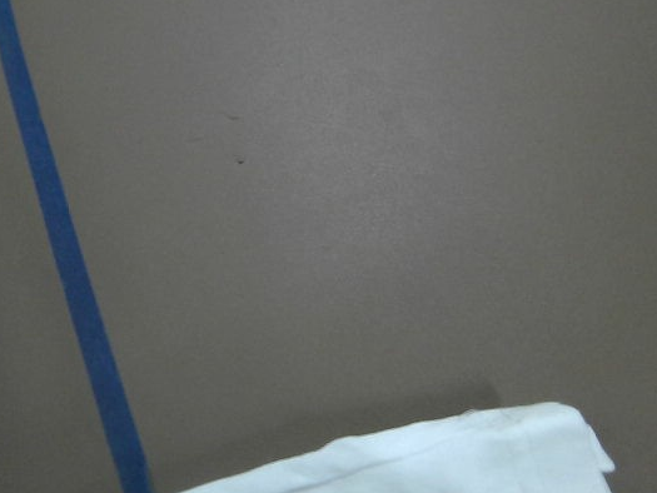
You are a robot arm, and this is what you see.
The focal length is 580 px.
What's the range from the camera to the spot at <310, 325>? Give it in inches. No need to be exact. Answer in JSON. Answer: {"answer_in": 8}
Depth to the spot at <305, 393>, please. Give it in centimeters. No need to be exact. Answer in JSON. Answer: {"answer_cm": 20}
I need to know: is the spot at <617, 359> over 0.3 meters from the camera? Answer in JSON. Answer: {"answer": false}
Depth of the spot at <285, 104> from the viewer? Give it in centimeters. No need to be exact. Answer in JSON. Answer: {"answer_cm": 24}
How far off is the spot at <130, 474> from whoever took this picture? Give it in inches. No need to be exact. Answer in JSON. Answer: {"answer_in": 7}
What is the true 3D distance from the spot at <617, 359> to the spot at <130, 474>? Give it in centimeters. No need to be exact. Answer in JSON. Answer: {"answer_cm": 17}
